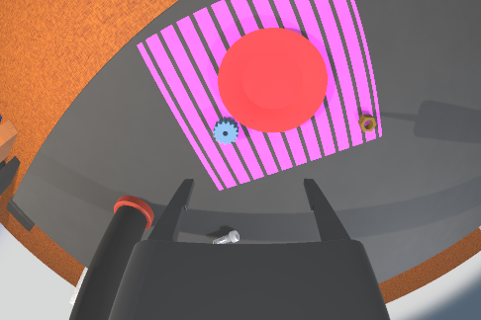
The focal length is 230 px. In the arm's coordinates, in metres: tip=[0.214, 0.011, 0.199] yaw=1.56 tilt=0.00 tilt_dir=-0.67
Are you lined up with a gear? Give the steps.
Gear: pixel (226, 126)
Spot straight below the gripper: (249, 107)
Error right in the picture ≈ -0.034 m
Error up in the picture ≈ -0.025 m
Picture right, in the arm's axes = (cos(yaw), sin(yaw)) = (cos(1.56), sin(1.56)) = (0.011, 1.000)
Picture up, in the arm's axes = (-sin(yaw), cos(yaw)) = (-1.000, 0.011)
Move = error right × picture right + error up × picture up = -0.034 × (0.011, 1.000) + (-0.025) × (-1.000, 0.011) = (0.025, -0.034) m
Goal = tip + move = (0.214, 0.011) + (0.025, -0.034) = (0.239, -0.023) m
Length of the move = √(0.025² + (-0.034)²) = 0.042 m
Lined up (within 0.02 m)? 0.042 ≥ 0.02, so no
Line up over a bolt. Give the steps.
Bolt: pixel (226, 238)
Spot straight below the gripper: (249, 107)
Error right in the picture ≈ -0.051 m
Error up in the picture ≈ -0.285 m
Picture right, in the arm's axes = (cos(yaw), sin(yaw)) = (cos(1.56), sin(1.56)) = (0.011, 1.000)
Picture up, in the arm's axes = (-sin(yaw), cos(yaw)) = (-1.000, 0.011)
Move = error right × picture right + error up × picture up = -0.051 × (0.011, 1.000) + (-0.285) × (-1.000, 0.011) = (0.284, -0.054) m
Goal = tip + move = (0.214, 0.011) + (0.284, -0.054) = (0.498, -0.043) m
Length of the move = √(0.284² + (-0.054)²) = 0.289 m
Already lined up (within 0.02 m)? 0.289 ≥ 0.02, so no
